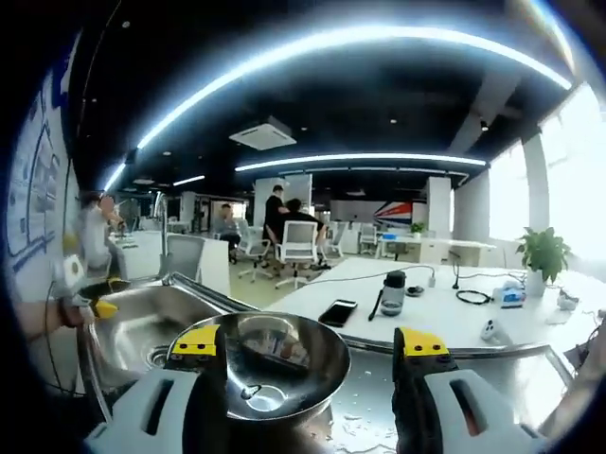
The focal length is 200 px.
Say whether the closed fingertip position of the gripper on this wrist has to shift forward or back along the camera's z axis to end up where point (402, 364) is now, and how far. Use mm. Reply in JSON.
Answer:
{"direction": "back", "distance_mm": 61}

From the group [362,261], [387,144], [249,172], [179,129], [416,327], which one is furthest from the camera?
[249,172]

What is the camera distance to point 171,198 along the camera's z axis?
4.919 meters

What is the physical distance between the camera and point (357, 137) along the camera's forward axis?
329.5 centimetres

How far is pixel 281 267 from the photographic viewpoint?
11.514 ft

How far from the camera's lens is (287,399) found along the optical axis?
18.8 centimetres

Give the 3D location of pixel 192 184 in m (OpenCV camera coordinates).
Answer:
(-3.503, -1.395, 4.950)

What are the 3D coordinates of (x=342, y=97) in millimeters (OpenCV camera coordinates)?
(382, -1793, 2205)

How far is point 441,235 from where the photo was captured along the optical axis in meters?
4.384

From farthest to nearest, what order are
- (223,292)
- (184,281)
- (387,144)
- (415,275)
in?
(387,144)
(223,292)
(415,275)
(184,281)

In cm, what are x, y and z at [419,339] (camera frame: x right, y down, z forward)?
(5.3, 5.3, 8.0)

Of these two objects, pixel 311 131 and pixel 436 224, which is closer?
pixel 311 131

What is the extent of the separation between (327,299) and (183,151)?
4554 mm

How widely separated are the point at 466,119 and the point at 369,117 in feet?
5.183

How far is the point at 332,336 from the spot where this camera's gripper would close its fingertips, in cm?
12.8

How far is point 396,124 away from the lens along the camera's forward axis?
2.685 meters

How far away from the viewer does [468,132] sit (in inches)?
90.44

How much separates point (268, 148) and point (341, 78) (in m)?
2.152

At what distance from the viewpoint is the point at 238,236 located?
380.6cm

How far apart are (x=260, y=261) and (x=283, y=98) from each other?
2.749 meters

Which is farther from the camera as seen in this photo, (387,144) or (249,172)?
(249,172)

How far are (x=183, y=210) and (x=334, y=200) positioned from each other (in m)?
4.389

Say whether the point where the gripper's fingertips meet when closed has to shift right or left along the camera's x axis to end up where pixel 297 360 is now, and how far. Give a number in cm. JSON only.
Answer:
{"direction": "left", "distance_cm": 3.2}

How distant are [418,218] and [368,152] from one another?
7.060 feet

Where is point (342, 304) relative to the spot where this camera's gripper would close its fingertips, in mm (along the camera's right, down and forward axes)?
(82, 175, 488)

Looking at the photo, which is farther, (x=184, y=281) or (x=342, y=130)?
(x=342, y=130)

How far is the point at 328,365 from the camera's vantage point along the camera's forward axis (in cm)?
20.4
